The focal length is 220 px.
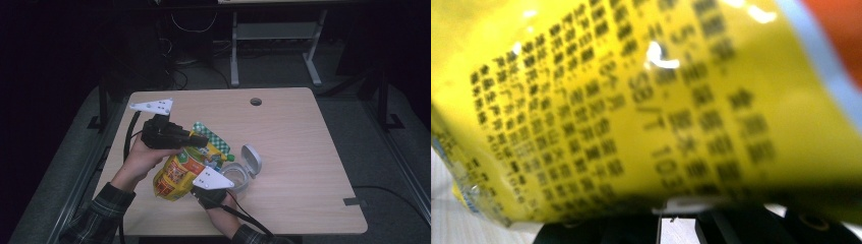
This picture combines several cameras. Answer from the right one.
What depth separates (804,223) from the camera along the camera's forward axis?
6.1 cm

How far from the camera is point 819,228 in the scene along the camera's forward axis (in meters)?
0.06

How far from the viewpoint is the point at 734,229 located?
0.193ft

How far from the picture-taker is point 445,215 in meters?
0.20

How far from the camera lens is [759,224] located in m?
0.06
